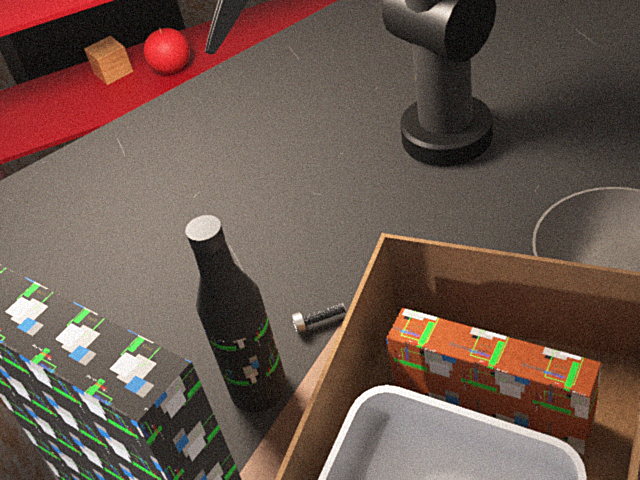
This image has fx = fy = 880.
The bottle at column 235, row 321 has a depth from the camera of 31 in.
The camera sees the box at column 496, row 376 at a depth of 30 in.
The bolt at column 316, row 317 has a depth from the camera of 37 in.
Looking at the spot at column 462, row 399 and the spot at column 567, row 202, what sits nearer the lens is the spot at column 462, row 399.
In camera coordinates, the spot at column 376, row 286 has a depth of 33 in.
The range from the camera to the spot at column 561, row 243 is 38 in.
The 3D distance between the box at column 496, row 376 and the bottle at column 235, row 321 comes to 9 in.
